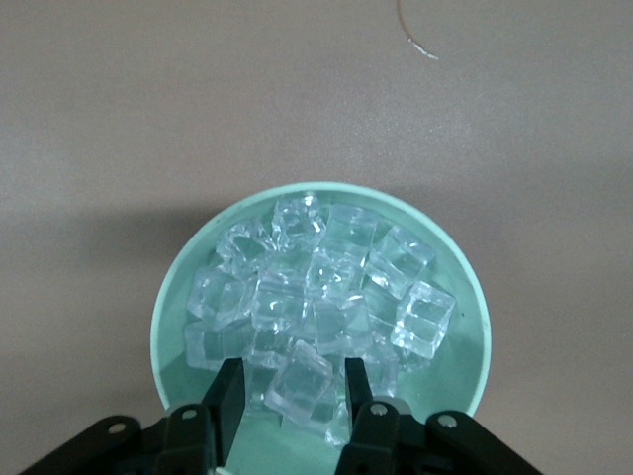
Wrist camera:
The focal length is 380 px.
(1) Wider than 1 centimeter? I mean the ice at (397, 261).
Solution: yes
